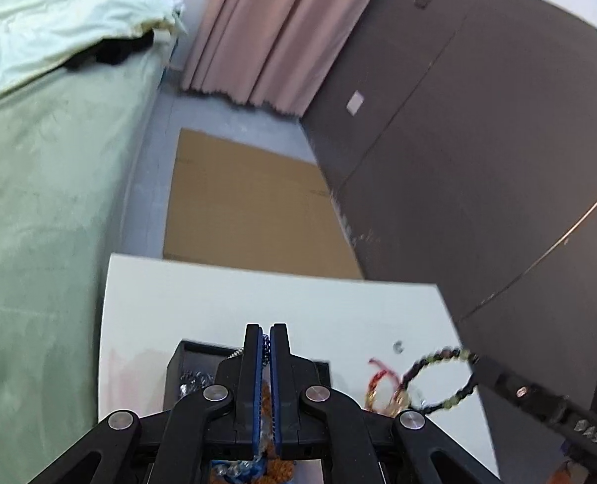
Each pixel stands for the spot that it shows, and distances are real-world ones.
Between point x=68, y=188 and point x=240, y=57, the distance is 1.32 m.
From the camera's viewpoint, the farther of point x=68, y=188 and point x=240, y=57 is point x=240, y=57.
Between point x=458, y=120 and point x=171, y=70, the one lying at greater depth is point x=171, y=70.
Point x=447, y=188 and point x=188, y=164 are 0.87 m apart.
